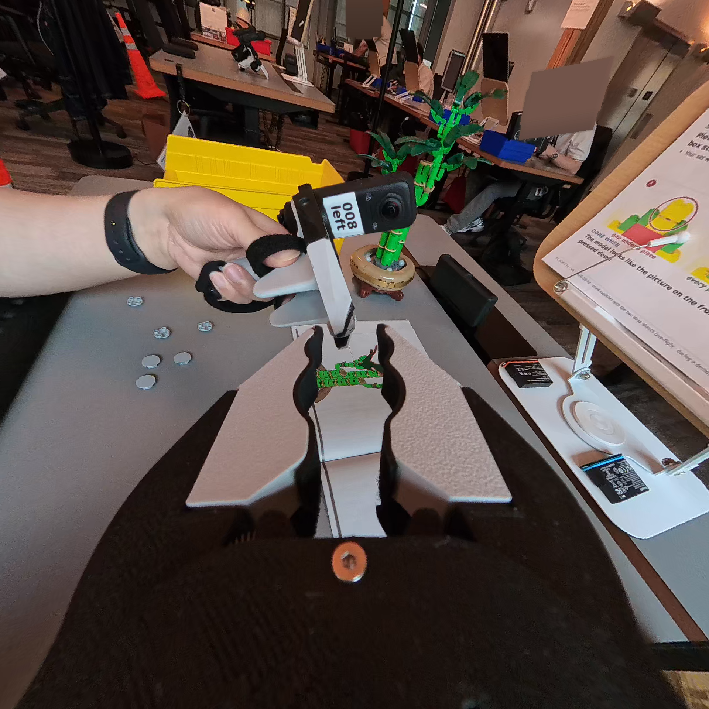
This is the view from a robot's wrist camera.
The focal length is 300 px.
Looking at the point at (671, 468) and the point at (696, 39), the camera sits closer to the point at (671, 468).
Measured from the camera, the point at (420, 304) is 49.2 centimetres away.
Out of the point at (635, 394) and the point at (683, 60), closest to the camera is the point at (635, 394).
Of the point at (90, 537) and the point at (54, 396), the one in front from the camera's view is the point at (90, 537).
